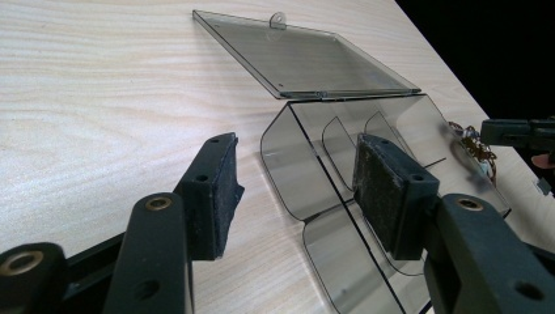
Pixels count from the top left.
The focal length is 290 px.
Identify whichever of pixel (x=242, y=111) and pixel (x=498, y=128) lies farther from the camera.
pixel (x=498, y=128)
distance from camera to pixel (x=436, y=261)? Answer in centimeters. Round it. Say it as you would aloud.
seven centimetres
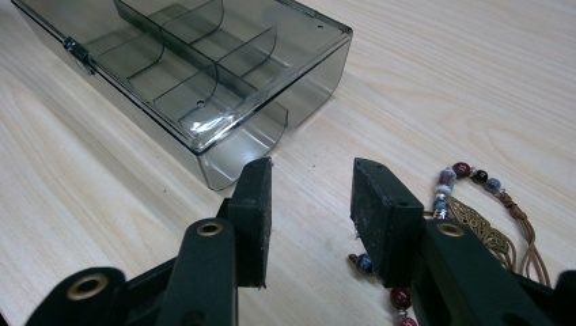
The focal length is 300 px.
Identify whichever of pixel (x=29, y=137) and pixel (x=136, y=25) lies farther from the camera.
pixel (x=136, y=25)
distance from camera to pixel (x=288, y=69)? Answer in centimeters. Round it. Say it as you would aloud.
sixteen centimetres
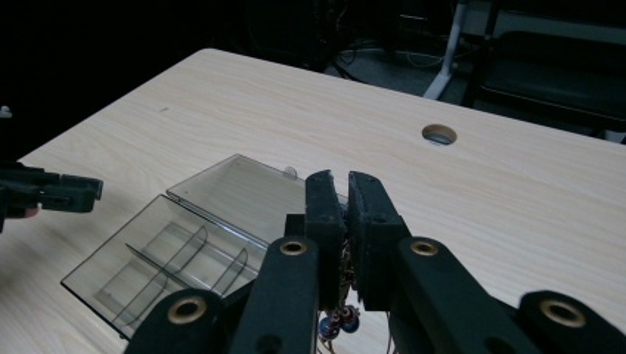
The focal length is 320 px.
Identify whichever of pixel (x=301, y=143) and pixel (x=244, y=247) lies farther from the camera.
pixel (x=301, y=143)
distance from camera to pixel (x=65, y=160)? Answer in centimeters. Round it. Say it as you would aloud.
forty-nine centimetres
